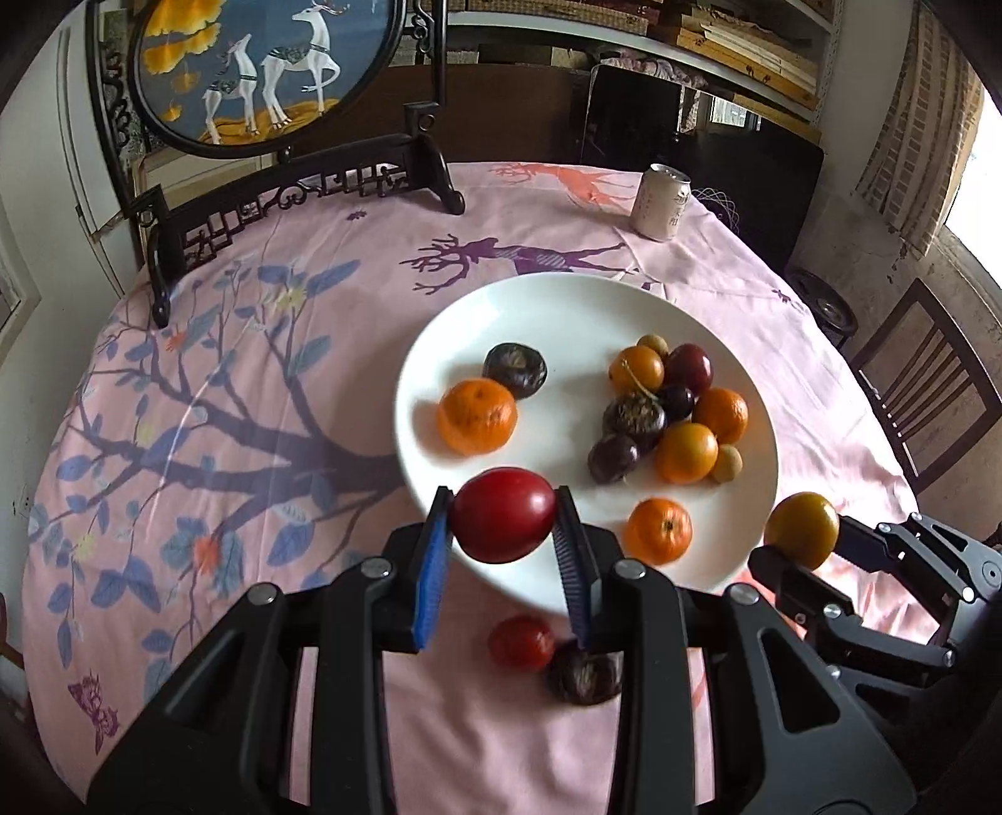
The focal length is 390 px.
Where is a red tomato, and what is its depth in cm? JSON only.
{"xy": [505, 515], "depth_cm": 10.6}
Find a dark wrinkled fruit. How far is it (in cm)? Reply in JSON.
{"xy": [586, 673], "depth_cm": 14.6}
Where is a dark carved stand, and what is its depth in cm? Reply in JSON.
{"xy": [301, 189], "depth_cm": 35.7}
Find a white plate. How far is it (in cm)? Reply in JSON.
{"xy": [564, 314], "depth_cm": 29.7}
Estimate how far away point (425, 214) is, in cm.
41.6
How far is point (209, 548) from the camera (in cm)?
17.5
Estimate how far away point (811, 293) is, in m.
1.004
